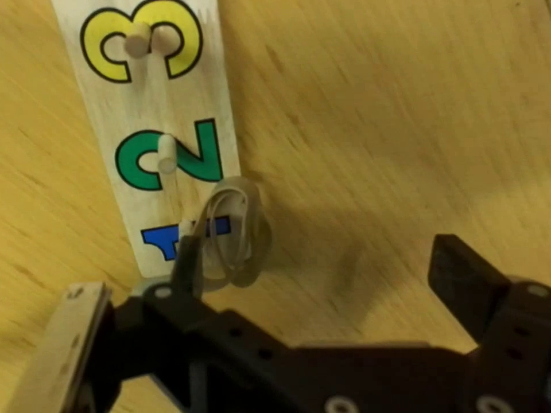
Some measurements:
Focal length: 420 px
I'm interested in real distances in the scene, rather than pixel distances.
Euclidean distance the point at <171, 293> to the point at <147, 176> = 0.078 metres
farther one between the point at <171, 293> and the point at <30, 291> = the point at <30, 291>
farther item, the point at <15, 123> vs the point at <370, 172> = the point at <370, 172>
